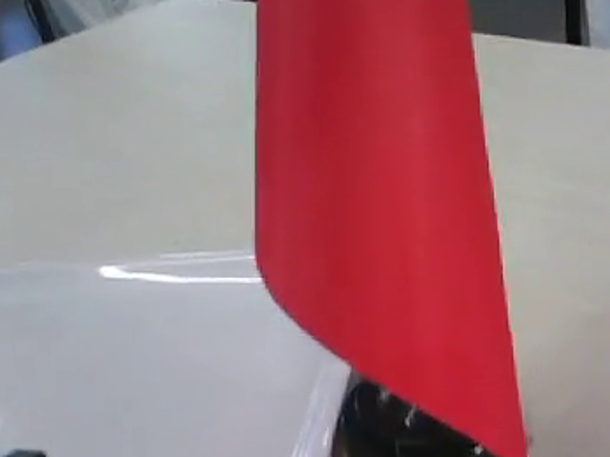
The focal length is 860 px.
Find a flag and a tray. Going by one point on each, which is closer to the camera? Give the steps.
Flag: at (377, 185), depth: about 19.0 cm
Tray: at (88, 431), depth: about 37.1 cm
Compare the depths: 19.0 < 37.1
Answer: flag
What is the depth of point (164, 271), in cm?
47.0
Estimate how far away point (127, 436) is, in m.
0.36
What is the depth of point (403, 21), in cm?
18.6
